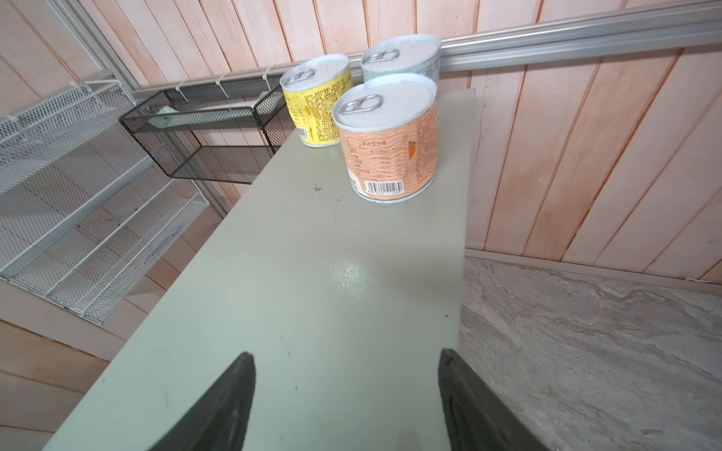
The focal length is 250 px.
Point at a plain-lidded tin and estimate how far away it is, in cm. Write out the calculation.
Position in the image: (384, 113)
Opposite edges: (384, 75), (386, 202)
Size in the image = sqrt((386 - 384)^2 + (202 - 75)^2) = 127 px
Physical size: about 9.5 cm
Distance = focal length * physical size / size in the image = 250 * 9.5 / 127 = 18.7 cm
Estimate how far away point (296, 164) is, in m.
0.273
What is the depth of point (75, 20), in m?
0.492
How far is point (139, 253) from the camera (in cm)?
58.4
